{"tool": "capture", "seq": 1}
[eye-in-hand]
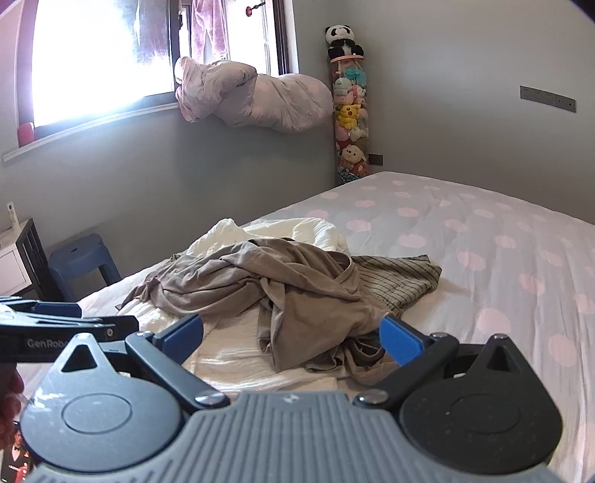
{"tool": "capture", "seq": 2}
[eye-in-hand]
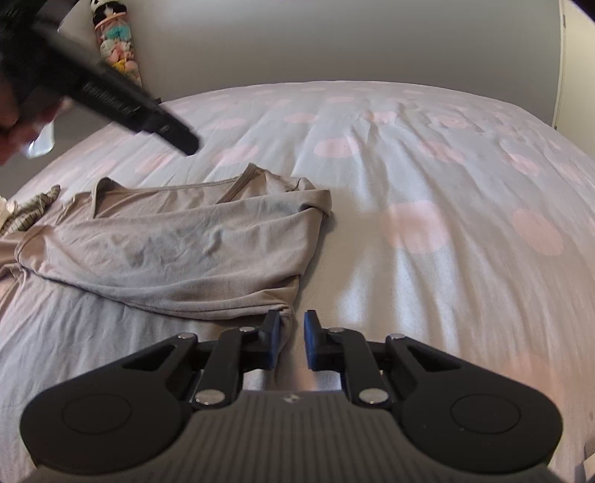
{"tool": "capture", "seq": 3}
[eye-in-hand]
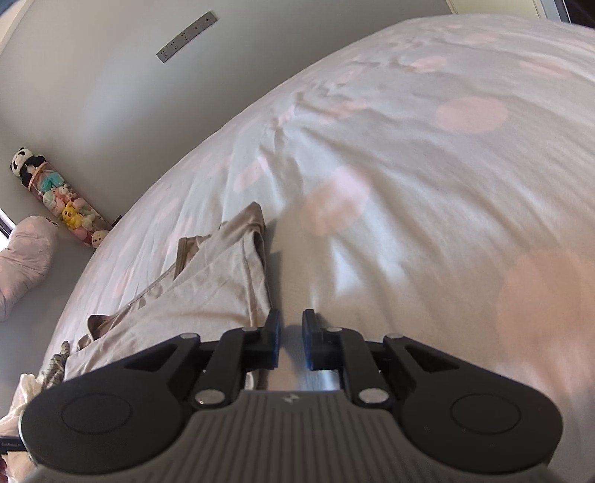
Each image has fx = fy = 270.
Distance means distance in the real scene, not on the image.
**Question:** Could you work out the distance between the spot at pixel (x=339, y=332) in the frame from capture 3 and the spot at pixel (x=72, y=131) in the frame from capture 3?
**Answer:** 2245 millimetres

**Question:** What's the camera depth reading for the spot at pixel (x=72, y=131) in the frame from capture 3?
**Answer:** 1386 millimetres

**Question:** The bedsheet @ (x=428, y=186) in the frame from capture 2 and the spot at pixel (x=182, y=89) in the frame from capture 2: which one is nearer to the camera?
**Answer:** the bedsheet @ (x=428, y=186) in the frame from capture 2

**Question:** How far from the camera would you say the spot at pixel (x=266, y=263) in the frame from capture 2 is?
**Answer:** 176 millimetres

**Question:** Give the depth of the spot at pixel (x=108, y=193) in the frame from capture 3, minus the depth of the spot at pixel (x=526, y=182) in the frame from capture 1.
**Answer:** 469 millimetres

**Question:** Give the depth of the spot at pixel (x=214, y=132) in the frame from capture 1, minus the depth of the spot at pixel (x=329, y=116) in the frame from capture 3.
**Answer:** 1060 millimetres

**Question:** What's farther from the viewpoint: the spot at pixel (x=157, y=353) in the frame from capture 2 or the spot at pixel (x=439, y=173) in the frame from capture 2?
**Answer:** the spot at pixel (x=439, y=173) in the frame from capture 2

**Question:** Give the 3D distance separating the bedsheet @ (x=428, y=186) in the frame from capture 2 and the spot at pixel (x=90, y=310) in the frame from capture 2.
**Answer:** 343 millimetres

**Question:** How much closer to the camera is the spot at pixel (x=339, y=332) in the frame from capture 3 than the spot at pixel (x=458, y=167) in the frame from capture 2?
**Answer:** 195 millimetres

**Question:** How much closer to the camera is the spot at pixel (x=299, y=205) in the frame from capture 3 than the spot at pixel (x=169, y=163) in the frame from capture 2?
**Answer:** 150 millimetres

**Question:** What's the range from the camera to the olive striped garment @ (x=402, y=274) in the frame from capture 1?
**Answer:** 468 millimetres

